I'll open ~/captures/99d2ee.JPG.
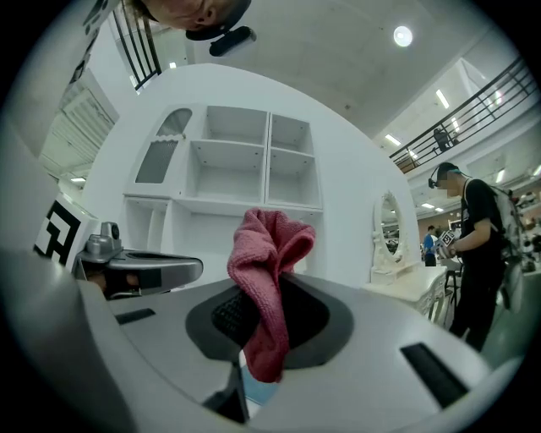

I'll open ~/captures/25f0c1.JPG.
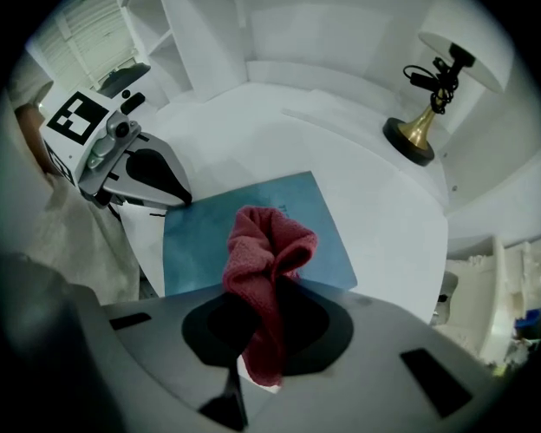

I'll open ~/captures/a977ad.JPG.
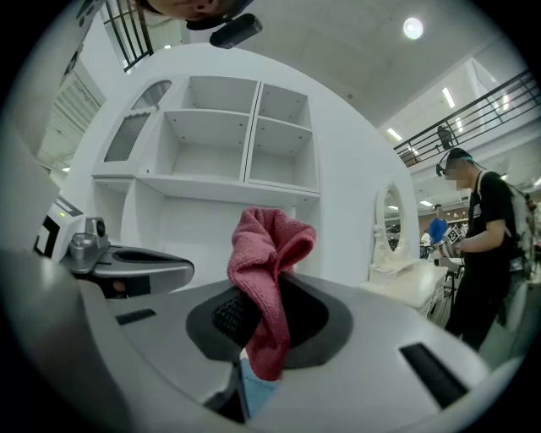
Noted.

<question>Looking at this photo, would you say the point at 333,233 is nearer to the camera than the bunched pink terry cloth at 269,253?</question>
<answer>No</answer>
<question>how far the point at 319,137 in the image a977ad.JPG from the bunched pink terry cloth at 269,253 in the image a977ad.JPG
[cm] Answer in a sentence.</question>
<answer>My estimate is 100.2 centimeters.</answer>
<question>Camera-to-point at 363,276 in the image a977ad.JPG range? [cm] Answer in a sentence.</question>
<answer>It's roughly 76.1 centimeters from the lens.</answer>
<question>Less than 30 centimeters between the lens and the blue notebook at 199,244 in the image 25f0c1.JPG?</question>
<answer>Yes</answer>
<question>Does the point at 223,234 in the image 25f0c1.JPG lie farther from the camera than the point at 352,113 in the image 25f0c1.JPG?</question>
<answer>No</answer>
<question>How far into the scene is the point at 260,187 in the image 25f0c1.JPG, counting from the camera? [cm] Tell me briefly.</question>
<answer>Somewhere near 16.5 centimeters.</answer>
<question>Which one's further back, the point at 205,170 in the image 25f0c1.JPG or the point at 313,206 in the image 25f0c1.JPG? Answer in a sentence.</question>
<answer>The point at 205,170 in the image 25f0c1.JPG is farther.</answer>
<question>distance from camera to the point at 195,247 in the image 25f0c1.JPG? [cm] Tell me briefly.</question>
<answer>Approximately 14.0 centimeters.</answer>
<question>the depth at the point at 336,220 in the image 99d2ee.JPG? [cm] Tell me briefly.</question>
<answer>Roughly 87.3 centimeters from the viewpoint.</answer>
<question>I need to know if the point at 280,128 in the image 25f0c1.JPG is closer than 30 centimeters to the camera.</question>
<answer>Yes</answer>
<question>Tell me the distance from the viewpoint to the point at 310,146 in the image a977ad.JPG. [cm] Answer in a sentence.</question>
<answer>It's roughly 52.8 centimeters from the lens.</answer>
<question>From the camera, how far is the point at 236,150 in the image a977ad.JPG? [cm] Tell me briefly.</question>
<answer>Estimated at 66.2 centimeters.</answer>
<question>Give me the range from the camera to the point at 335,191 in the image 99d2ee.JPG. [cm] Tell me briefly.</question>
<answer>Estimated at 93.1 centimeters.</answer>
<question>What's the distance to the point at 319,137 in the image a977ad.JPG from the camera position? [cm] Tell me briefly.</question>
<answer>Approximately 82.9 centimeters.</answer>
